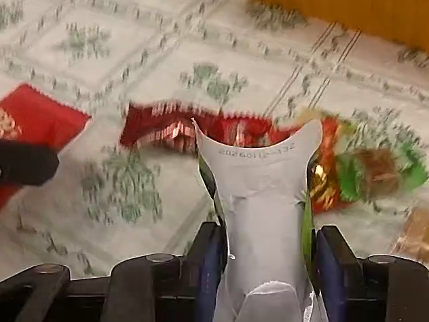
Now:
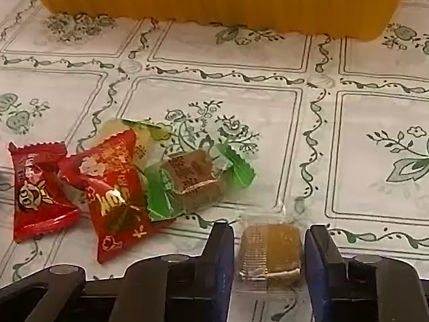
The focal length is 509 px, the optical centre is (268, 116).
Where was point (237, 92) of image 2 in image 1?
[413, 106]
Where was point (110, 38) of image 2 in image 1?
[304, 34]
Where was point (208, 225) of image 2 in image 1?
[380, 210]
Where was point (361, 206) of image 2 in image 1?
out of view
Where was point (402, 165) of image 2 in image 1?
out of view
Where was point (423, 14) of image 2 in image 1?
out of view
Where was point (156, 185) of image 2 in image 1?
[347, 170]
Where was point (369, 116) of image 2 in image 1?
out of view
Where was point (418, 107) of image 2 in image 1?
out of view
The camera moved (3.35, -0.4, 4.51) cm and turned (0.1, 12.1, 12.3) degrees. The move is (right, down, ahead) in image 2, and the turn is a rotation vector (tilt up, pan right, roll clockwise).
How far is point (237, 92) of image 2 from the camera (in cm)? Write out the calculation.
Match in image 1: (413, 106)
Lens distortion: too large to triangulate
Depth ≈ 24.2 cm
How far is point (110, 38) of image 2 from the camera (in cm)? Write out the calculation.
Match in image 1: (304, 34)
Lens distortion: too large to triangulate
Depth ≈ 27.8 cm
